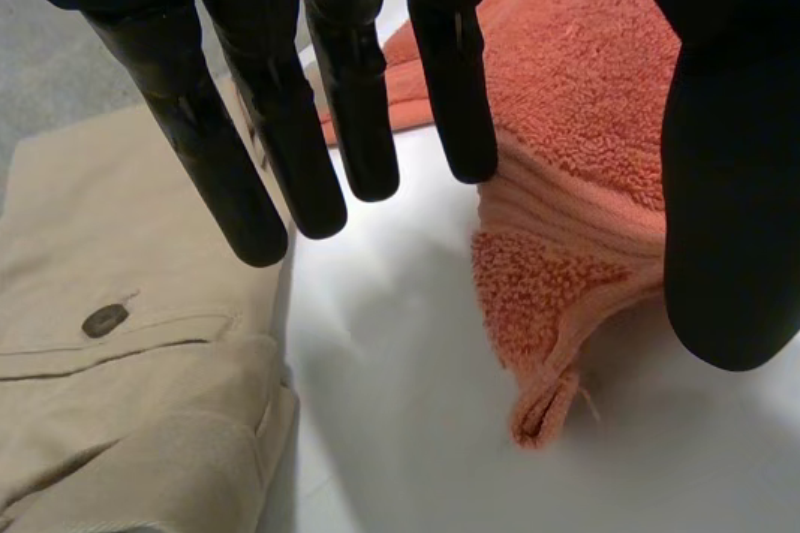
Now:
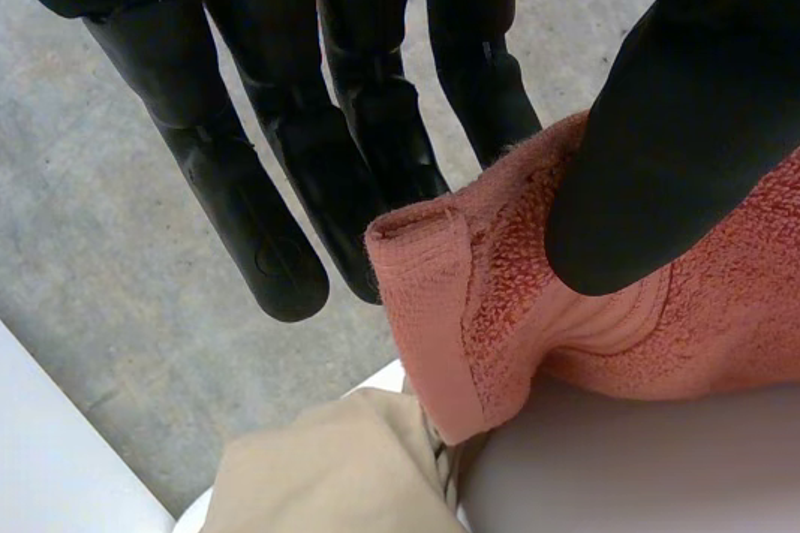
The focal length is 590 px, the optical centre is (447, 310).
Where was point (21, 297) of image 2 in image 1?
out of view
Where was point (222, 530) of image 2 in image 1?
[22, 216]
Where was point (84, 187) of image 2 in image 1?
out of view
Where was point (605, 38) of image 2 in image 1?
out of view
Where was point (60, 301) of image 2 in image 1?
out of view
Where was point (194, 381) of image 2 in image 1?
[6, 130]
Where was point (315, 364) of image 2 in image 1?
hidden
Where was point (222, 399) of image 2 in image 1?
hidden
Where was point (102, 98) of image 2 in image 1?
out of view
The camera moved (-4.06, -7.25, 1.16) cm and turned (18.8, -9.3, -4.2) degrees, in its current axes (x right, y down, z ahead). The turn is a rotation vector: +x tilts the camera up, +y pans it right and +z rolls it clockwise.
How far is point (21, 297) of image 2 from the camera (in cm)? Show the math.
In image 1: out of view, so can't triangulate
Estimated depth ≈ 54.3 cm
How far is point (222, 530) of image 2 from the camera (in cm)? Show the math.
In image 1: (22, 216)
Lens distortion: small
Without the rotation = (22, 216) rotated by (-18.8, 9.3, 4.2) degrees = (156, 386)
Shift in y = 386 − 530 = -144 px
Pixels from centre = 386 − 310 = 76 px
Depth = (focal length × move down − pixels from centre × move ahead) ÷ shift = (590 × (-7.25) − 76 × 1.16) ÷ (-144) = (-4277.5 − 88.16) ÷ (-144) = -4365.66 ÷ (-144) = 30.3 cm
